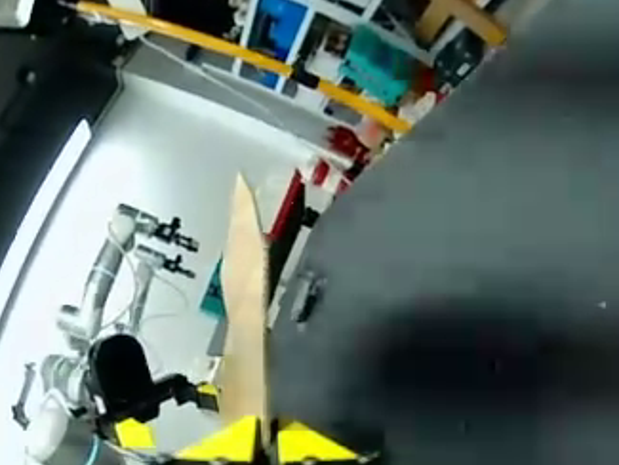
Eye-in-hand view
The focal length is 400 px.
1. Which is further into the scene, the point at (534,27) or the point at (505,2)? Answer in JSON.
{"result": "point at (505,2)"}
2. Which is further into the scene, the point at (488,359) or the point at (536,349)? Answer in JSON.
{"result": "point at (488,359)"}
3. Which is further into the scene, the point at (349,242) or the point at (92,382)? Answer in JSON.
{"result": "point at (349,242)"}
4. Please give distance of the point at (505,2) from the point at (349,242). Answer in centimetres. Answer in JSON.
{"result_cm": 232.9}
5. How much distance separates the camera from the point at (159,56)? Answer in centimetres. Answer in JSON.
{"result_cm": 344.2}
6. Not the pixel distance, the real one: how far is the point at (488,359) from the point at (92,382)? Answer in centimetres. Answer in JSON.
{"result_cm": 41.2}
